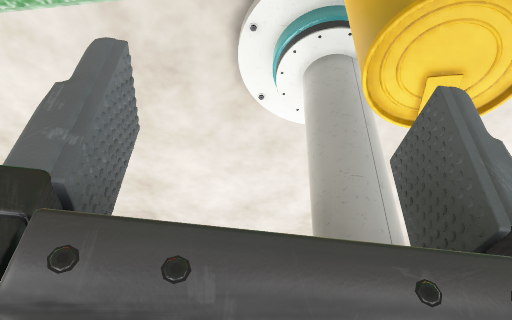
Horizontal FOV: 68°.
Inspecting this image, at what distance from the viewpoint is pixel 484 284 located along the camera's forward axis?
2.69 inches

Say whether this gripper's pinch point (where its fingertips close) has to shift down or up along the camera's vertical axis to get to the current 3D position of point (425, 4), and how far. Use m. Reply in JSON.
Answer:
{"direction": "up", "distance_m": 0.036}

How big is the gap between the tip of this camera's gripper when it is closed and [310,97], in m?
0.84

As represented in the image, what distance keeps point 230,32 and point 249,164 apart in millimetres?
603

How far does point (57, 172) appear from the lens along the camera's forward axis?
0.259 feet

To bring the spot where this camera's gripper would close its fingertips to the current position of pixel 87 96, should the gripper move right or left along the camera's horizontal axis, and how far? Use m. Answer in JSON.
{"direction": "left", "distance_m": 0.049}

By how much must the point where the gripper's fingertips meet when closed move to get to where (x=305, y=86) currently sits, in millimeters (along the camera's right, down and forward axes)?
(122, -175, 869)

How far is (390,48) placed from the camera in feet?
0.49

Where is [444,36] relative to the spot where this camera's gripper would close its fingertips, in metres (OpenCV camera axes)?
(0.064, -0.029, 0.014)

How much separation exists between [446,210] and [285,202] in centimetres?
167.5

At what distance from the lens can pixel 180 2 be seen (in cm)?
104.6

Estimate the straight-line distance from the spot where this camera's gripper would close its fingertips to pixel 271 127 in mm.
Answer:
1276

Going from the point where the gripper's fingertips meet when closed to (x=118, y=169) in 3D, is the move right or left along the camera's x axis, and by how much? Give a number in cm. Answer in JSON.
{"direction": "left", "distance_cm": 5.0}

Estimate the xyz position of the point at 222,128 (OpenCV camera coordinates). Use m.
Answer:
(-0.124, -0.117, 1.414)

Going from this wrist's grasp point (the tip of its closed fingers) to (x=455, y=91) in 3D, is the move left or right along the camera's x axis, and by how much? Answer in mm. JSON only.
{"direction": "right", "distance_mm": 54}

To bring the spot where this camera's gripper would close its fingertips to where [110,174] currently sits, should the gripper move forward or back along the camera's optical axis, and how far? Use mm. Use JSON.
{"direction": "back", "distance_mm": 22}

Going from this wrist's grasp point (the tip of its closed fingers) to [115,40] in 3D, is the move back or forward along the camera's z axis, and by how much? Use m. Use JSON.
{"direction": "back", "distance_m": 0.020}

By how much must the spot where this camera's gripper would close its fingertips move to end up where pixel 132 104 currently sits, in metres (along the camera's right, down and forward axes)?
(-0.047, 0.000, -0.007)

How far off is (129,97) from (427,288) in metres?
0.10

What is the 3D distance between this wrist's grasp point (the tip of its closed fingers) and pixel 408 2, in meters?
0.06
